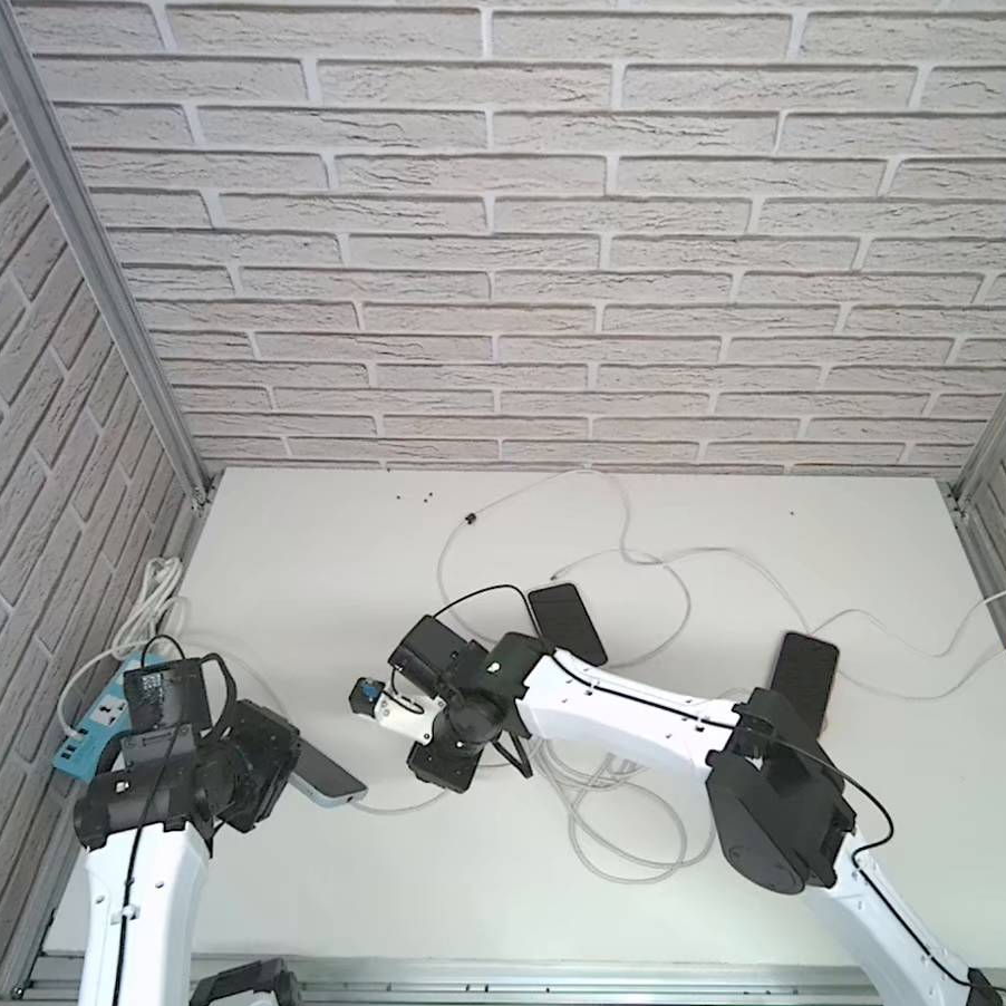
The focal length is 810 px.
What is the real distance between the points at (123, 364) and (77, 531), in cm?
24.5
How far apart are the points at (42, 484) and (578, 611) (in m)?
0.638
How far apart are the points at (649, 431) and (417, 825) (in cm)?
64.1
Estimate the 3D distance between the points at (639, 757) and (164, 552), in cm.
86.3
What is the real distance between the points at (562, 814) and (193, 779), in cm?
45.5
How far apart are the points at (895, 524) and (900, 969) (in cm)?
72.6
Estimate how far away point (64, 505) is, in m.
0.927
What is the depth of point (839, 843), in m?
0.600
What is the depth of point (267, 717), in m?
0.710
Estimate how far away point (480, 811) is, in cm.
90.7
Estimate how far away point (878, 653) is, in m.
1.045
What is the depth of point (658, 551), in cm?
114.2
